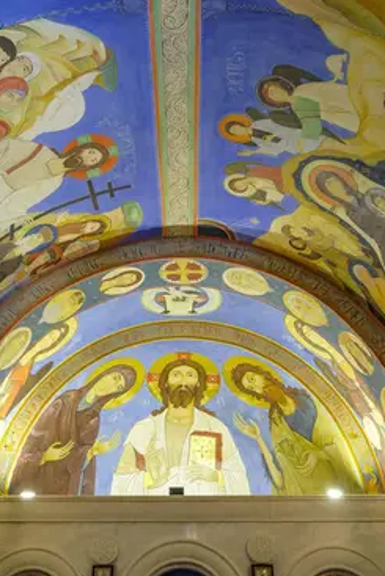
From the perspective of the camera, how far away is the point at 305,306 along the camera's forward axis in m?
12.5

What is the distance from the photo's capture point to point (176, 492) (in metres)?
13.1

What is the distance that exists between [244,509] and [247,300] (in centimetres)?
435

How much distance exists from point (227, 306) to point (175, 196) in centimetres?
388

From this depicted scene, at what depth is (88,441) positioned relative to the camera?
599 inches

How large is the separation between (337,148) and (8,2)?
4.80 metres

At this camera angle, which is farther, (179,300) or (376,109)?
(179,300)

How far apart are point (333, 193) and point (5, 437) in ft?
29.5

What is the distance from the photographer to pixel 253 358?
1488 centimetres

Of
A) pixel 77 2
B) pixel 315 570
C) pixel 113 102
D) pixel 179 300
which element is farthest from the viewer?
pixel 179 300

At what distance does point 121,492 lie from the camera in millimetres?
15722

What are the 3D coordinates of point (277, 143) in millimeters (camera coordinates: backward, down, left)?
(-9192, -2161, -1265)

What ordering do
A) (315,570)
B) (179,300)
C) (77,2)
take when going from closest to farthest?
1. (77,2)
2. (315,570)
3. (179,300)

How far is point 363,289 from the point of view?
452 inches

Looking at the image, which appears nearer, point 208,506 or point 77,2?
point 77,2

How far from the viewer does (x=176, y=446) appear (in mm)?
16031

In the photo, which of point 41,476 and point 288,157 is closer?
point 288,157

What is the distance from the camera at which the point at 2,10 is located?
6556mm

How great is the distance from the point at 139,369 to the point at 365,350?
5.84 metres

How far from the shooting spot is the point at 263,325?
14058mm

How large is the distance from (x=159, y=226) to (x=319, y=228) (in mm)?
3037

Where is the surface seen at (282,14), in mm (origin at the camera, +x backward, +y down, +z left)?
(-7180, -3184, -1039)

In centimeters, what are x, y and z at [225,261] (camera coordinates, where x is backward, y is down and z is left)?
(-1212, -53, -65)
